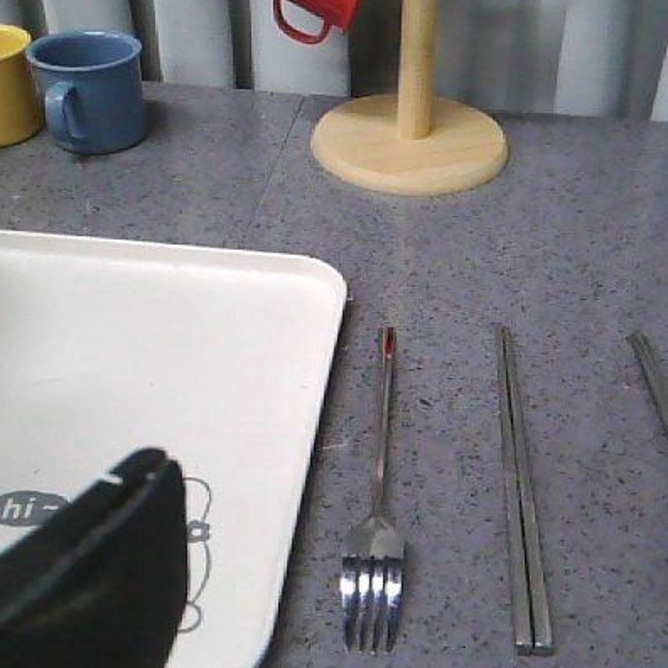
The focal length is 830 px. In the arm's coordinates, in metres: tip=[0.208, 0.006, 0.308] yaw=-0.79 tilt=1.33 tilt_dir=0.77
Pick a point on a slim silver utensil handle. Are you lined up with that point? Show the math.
Slim silver utensil handle: pixel (385, 331)
Where the gripper would land if lowered straight down: below the image
Gap right in the image ≈ -0.021 m
Gap up in the image ≈ 0.279 m
Image right, in the arm's axes = (cos(yaw), sin(yaw)) = (cos(-0.79), sin(-0.79)) = (0.704, -0.710)
Image up, in the arm's axes = (-sin(yaw), cos(yaw)) = (0.710, 0.704)
Move = gap right · image right + gap up · image up = -0.021 · (0.704, -0.710) + 0.279 · (0.710, 0.704) = (0.183, 0.211) m
Target = tip + move = (0.208, 0.006) + (0.183, 0.211) = (0.391, 0.217) m
Length of the move = √(0.183² + 0.211²) = 0.279 m
Lined up (within 0.02 m)? 0.279 ≥ 0.02, so no
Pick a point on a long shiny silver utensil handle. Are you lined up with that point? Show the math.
Long shiny silver utensil handle: pixel (532, 621)
Where the gripper would land if lowered straight down: below the image
Gap right in the image ≈ 0.041 m
Gap up in the image ≈ 0.110 m
Image right, in the arm's axes = (cos(yaw), sin(yaw)) = (cos(-0.79), sin(-0.79)) = (0.704, -0.710)
Image up, in the arm's axes = (-sin(yaw), cos(yaw)) = (0.710, 0.704)
Move = gap right · image right + gap up · image up = 0.041 · (0.704, -0.710) + 0.110 · (0.710, 0.704) = (0.107, 0.048) m
Target = tip + move = (0.208, 0.006) + (0.107, 0.048) = (0.315, 0.054) m
Length of the move = √(0.107² + 0.048²) = 0.117 m
Lined up (within 0.02 m)? 0.117 ≥ 0.02, so no
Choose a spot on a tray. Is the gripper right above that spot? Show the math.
Tray: pixel (48, 353)
Where the gripper would land if lowered straight down: below the image
Gap right in the image ≈ -0.189 m
Gap up in the image ≈ 0.247 m
Image right, in the arm's axes = (cos(yaw), sin(yaw)) = (cos(-0.79), sin(-0.79)) = (0.704, -0.710)
Image up, in the arm's axes = (-sin(yaw), cos(yaw)) = (0.710, 0.704)
Move = gap right · image right + gap up · image up = -0.189 · (0.704, -0.710) + 0.247 · (0.710, 0.704) = (0.042, 0.308) m
Target = tip + move = (0.208, 0.006) + (0.042, 0.308) = (0.250, 0.314) m
Length of the move = √(0.042² + 0.308²) = 0.311 m
Lined up (within 0.02 m)? 0.311 ≥ 0.02, so no
